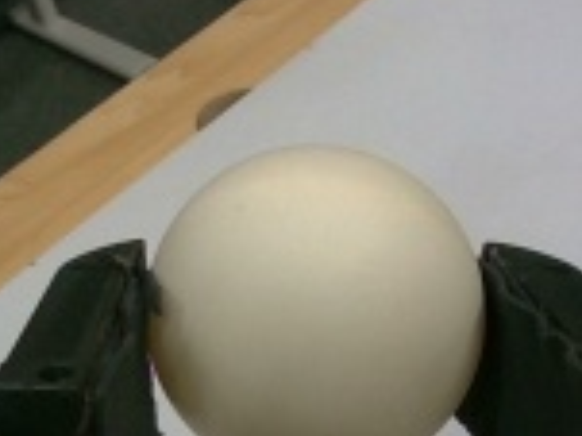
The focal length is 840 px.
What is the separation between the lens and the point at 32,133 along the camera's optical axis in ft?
5.27

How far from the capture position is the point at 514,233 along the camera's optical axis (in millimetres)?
352

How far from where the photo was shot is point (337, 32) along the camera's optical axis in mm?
484

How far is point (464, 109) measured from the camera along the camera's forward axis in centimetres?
41.6

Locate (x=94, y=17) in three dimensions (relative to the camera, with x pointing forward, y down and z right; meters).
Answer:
(1.894, -0.448, -0.444)

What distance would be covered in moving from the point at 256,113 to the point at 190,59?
0.11 meters

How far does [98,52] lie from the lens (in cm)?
170.4

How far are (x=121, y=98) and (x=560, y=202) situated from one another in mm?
271

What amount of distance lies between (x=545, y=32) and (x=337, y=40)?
0.11 meters

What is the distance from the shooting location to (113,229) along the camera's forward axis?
392mm

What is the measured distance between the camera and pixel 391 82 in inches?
17.35

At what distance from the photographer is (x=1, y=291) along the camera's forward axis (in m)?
0.37

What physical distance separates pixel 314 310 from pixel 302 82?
0.38 m

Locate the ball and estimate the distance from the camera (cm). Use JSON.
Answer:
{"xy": [314, 306], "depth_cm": 7.8}

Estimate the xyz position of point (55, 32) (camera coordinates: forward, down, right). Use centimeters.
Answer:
(178.3, -39.1, -50.2)
